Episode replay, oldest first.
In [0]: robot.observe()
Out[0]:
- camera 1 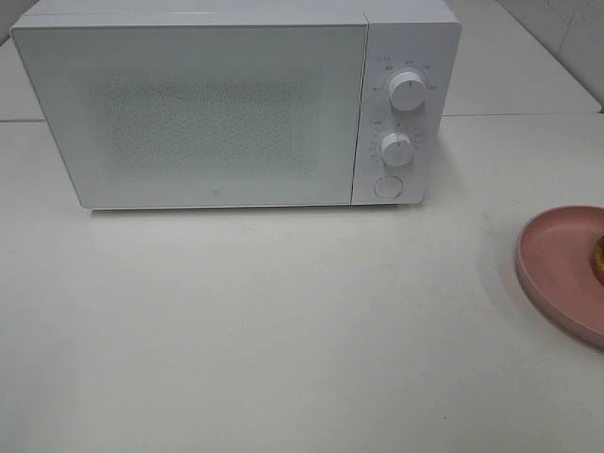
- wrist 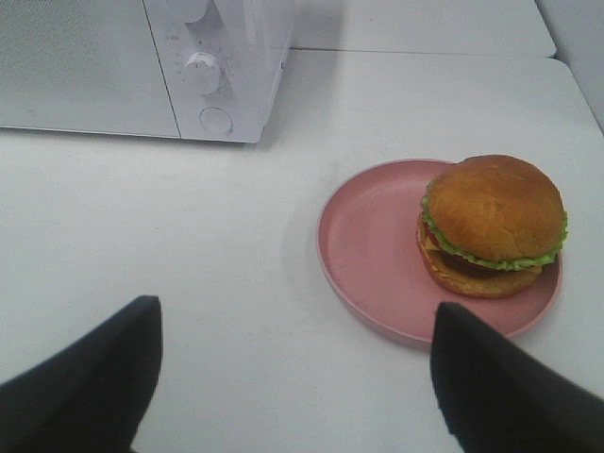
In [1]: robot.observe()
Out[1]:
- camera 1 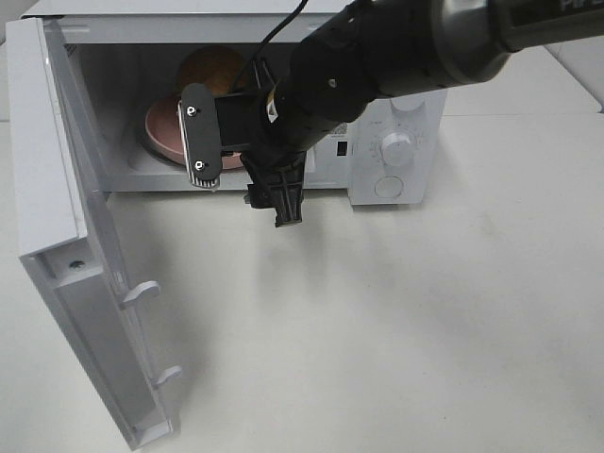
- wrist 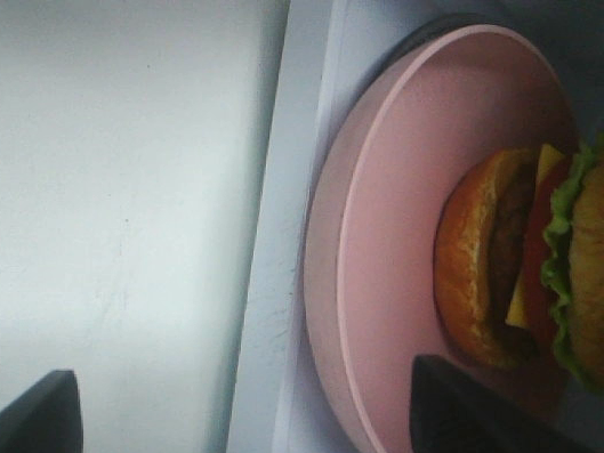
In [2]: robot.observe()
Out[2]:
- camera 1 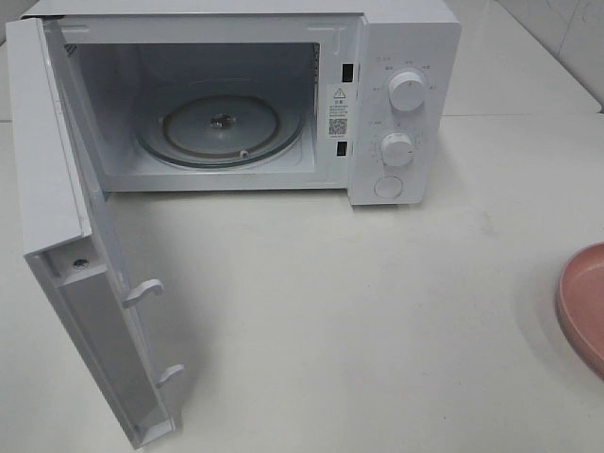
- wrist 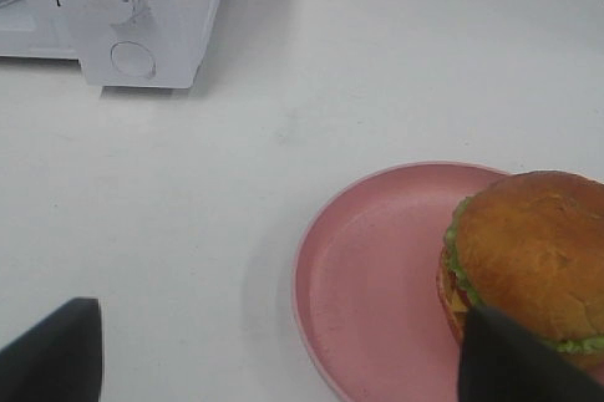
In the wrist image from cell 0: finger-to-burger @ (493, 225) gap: 26.8 centimeters
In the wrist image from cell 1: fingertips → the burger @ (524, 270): 16.7 centimeters
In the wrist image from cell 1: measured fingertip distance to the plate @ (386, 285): 15.4 centimeters
